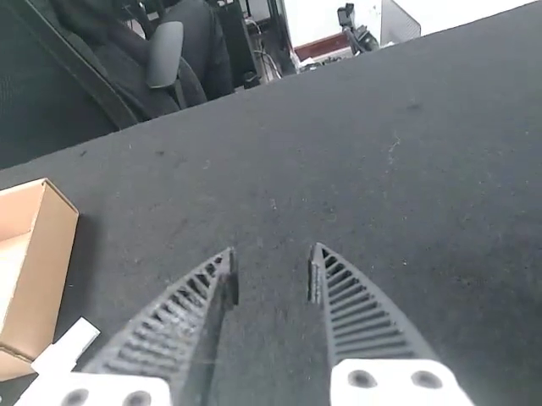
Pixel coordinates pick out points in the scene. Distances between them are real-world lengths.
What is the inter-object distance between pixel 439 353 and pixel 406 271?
51 mm

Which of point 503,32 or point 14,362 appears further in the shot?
point 503,32

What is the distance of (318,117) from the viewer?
35.4cm

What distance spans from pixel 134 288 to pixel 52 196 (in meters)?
0.113

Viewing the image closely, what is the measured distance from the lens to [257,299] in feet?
0.846

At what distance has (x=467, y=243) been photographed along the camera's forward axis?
0.811 feet

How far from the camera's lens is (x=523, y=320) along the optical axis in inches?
8.34

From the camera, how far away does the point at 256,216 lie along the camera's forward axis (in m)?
0.301

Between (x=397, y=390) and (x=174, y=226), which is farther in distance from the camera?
(x=174, y=226)

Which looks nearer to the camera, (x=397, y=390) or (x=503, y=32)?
(x=397, y=390)

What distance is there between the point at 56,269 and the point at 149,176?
0.110 m

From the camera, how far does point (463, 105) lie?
1.047ft

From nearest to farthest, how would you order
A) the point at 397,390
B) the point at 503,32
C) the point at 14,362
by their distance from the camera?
the point at 397,390
the point at 14,362
the point at 503,32

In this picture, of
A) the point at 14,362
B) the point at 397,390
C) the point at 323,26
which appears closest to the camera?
the point at 397,390

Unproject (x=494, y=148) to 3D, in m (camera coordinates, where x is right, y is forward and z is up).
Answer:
(0.170, 0.286, 0.038)

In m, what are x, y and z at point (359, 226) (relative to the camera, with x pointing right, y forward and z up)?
(0.067, 0.273, -0.019)

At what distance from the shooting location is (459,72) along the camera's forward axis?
0.344m

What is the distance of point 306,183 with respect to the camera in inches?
12.16

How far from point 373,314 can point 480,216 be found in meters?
0.195

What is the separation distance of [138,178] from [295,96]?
0.561 ft

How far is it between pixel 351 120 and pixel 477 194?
0.397 ft

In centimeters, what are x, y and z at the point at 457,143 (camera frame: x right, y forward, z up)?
(14.8, 29.7, 4.3)

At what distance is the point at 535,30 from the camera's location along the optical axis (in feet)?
1.161
